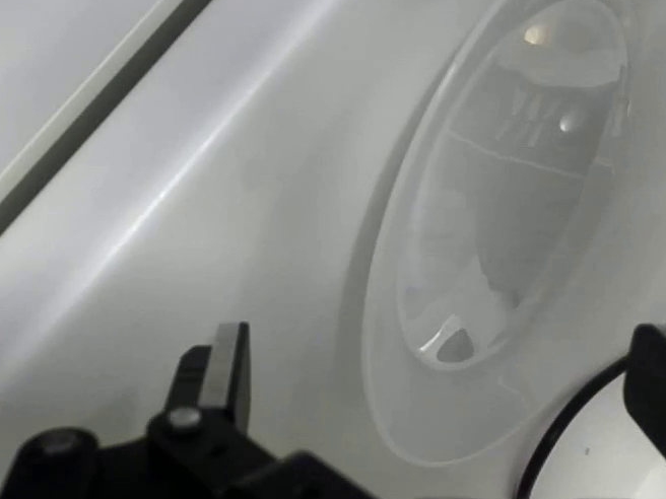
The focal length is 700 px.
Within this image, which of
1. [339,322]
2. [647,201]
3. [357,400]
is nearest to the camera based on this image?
[339,322]

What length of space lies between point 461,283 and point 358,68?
9.8 cm

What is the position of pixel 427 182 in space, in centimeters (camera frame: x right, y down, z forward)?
(2.7, -1.9, 19.9)

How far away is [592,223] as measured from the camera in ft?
0.95

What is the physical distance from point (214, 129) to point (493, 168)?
0.11 meters

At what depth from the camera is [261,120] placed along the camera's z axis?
5.86 inches

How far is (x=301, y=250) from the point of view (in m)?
0.17

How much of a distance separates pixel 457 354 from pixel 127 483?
0.16 m

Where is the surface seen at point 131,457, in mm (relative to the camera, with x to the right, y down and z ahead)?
(-33, 35, 113)

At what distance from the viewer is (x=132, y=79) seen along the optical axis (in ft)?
0.57

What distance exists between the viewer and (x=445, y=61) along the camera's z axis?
184mm

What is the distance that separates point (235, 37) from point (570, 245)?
18.2cm

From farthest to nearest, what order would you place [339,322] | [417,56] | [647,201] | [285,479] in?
1. [647,201]
2. [339,322]
3. [417,56]
4. [285,479]

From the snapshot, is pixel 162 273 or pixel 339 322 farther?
pixel 339 322

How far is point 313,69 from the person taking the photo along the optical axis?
15.4 cm

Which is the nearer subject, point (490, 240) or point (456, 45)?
point (456, 45)

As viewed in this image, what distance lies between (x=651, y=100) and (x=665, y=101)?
0.045 feet

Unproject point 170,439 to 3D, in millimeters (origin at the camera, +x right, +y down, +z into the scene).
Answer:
(-26, 30, 109)

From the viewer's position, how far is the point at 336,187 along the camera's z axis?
6.83 inches

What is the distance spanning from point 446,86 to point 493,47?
29 mm

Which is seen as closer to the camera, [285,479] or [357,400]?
[285,479]

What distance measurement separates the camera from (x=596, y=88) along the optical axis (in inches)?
9.66

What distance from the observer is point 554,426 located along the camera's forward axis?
1.211 ft
